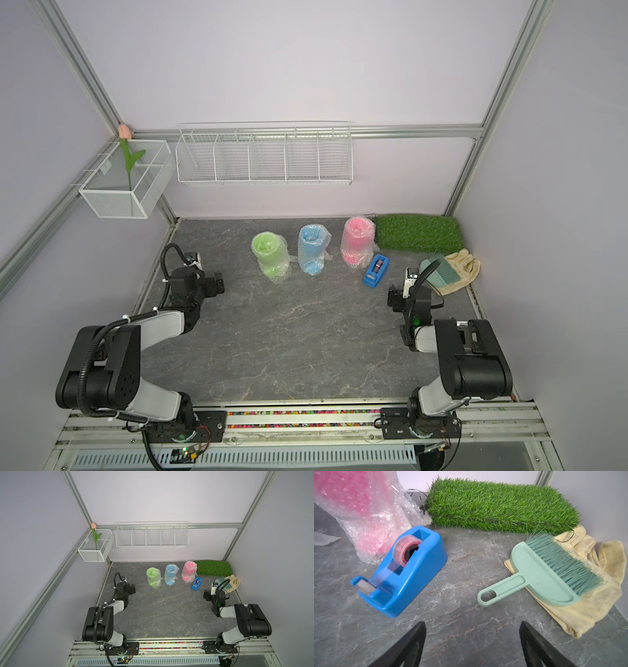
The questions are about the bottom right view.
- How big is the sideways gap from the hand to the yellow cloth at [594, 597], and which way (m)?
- 0.180 m to the right
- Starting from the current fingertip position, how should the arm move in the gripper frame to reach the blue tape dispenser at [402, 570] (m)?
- 0.087 m to the left, 0.022 m up, 0.057 m forward
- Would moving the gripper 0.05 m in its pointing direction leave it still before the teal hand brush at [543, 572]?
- yes
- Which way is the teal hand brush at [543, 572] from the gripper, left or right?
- right
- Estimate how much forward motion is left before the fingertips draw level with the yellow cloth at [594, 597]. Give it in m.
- 0.065 m
